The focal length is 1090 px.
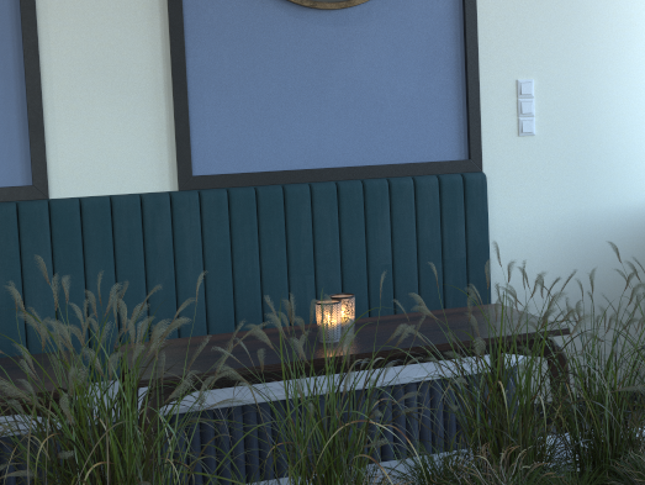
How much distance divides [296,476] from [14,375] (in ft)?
3.38

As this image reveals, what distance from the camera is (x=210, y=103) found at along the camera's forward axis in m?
4.31

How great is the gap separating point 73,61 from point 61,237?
0.66 m

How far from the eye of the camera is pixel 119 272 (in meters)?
4.20

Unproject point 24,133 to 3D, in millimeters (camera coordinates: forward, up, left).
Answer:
(4121, 404, 1103)

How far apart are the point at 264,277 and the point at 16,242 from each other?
0.94 metres

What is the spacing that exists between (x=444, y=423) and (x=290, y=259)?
889 millimetres

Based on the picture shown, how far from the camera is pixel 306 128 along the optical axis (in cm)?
443

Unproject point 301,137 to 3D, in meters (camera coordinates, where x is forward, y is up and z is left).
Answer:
(4.43, 0.42, 0.08)

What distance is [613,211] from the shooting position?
4.88 metres

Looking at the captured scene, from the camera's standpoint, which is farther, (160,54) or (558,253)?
(558,253)

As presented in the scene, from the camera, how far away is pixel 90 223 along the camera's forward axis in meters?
4.14

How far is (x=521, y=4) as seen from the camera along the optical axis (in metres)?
4.66

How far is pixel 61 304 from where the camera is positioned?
163 inches

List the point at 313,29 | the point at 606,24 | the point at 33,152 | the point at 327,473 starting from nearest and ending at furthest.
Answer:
the point at 327,473
the point at 33,152
the point at 313,29
the point at 606,24

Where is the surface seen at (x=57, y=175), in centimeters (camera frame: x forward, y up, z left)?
(417, 25, 99)

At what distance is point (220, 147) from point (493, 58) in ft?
4.10

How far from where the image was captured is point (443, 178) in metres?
4.55

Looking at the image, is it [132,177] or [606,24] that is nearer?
[132,177]

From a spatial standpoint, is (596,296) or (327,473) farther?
(596,296)

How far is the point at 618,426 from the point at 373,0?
95.4 inches

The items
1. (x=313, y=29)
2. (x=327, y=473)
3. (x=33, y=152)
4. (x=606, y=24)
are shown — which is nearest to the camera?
(x=327, y=473)

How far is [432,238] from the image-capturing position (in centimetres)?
455
